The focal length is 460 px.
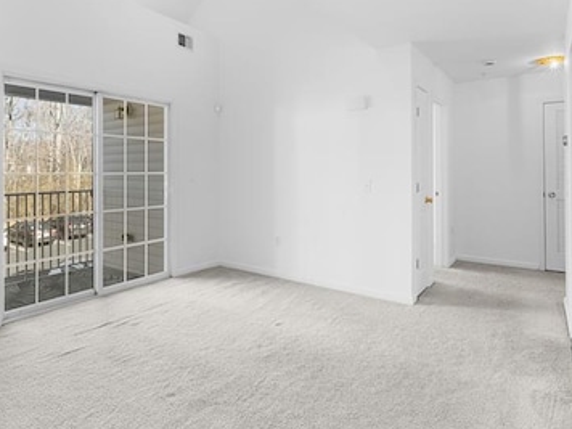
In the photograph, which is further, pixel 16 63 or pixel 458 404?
pixel 16 63

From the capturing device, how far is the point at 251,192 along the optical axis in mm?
5344

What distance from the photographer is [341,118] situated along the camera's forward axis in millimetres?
4747

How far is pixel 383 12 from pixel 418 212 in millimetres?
1942

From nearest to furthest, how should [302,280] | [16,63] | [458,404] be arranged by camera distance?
[458,404] < [16,63] < [302,280]

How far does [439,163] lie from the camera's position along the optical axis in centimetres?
587

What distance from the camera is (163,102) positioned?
465 centimetres

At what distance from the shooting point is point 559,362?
330 centimetres

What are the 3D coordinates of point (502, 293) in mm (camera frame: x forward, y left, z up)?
(4909, -1967, -705)

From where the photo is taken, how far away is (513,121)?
603 centimetres

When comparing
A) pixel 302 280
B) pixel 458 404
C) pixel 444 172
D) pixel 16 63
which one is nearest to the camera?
pixel 458 404

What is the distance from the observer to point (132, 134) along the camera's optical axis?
4.41 m

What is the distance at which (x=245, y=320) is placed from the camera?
148 inches

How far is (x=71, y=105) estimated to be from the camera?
374 centimetres

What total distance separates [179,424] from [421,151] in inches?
136

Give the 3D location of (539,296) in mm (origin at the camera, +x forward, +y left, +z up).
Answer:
(4843, -2247, -712)

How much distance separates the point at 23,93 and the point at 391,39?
3161 millimetres

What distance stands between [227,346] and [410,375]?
3.71ft

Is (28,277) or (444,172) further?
(444,172)

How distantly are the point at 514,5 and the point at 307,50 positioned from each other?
1998 mm

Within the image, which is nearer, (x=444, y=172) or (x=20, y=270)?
(x=20, y=270)

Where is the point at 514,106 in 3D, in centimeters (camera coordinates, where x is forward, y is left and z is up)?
(600, -266, 132)

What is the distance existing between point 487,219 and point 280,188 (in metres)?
2.77
